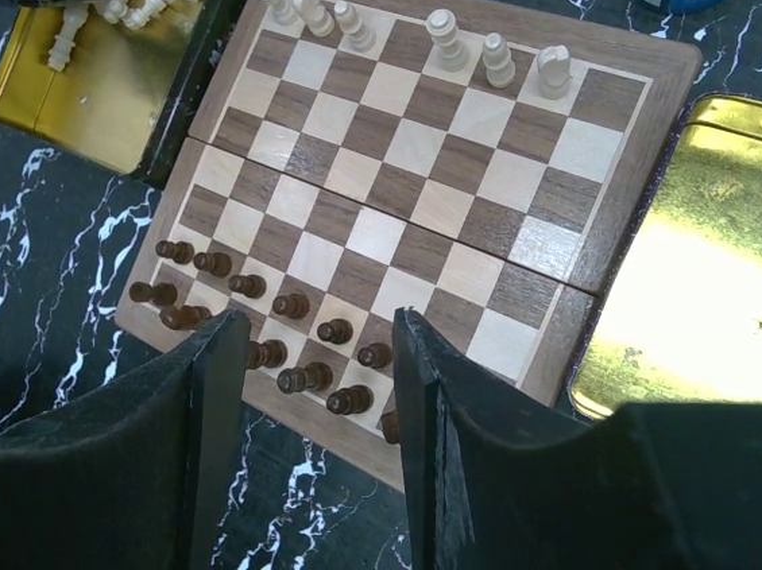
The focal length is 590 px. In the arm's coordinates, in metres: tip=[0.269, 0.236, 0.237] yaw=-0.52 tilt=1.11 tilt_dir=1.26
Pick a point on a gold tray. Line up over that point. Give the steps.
Gold tray: at (759, 310)
Where the gripper would land: (467, 346)
Error right in the picture ≈ 0.151 m
Error up in the picture ≈ 0.015 m
Picture right, in the arm's axes = (cos(yaw), sin(yaw)) = (cos(-0.52), sin(-0.52)) = (0.868, -0.497)
Picture up, in the arm's axes = (-sin(yaw), cos(yaw)) = (0.497, 0.868)
Move = error right · picture right + error up · picture up = 0.151 · (0.868, -0.497) + 0.015 · (0.497, 0.868) = (0.139, -0.062) m
New position = tip + move = (0.269, 0.236) + (0.139, -0.062) = (0.408, 0.174) m
Distance to move = √(0.139² + (-0.062)²) = 0.152 m
Lined up before moving (within 0.02 m)? 0.152 ≥ 0.02, so no
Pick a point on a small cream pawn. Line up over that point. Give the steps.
Small cream pawn: at (355, 30)
Where the gripper would land: (467, 346)
Error right in the picture ≈ -0.048 m
Error up in the picture ≈ 0.188 m
Picture right, in the arm's axes = (cos(yaw), sin(yaw)) = (cos(-0.52), sin(-0.52)) = (0.868, -0.497)
Picture up, in the arm's axes = (-sin(yaw), cos(yaw)) = (0.497, 0.868)
Move = error right · picture right + error up · picture up = -0.048 · (0.868, -0.497) + 0.188 · (0.497, 0.868) = (0.052, 0.187) m
New position = tip + move = (0.269, 0.236) + (0.052, 0.187) = (0.321, 0.423) m
Distance to move = √(0.052² + 0.187²) = 0.194 m
Lined up before moving (within 0.02 m)? 0.194 ≥ 0.02, so no
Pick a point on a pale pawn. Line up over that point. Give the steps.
Pale pawn: at (553, 61)
Where the gripper would land: (467, 346)
Error right in the picture ≈ 0.062 m
Error up in the picture ≈ 0.140 m
Picture right, in the arm's axes = (cos(yaw), sin(yaw)) = (cos(-0.52), sin(-0.52)) = (0.868, -0.497)
Picture up, in the arm's axes = (-sin(yaw), cos(yaw)) = (0.497, 0.868)
Move = error right · picture right + error up · picture up = 0.062 · (0.868, -0.497) + 0.140 · (0.497, 0.868) = (0.123, 0.091) m
New position = tip + move = (0.269, 0.236) + (0.123, 0.091) = (0.392, 0.327) m
Distance to move = √(0.123² + 0.091²) = 0.153 m
Lined up before moving (within 0.02 m)? 0.153 ≥ 0.02, so no
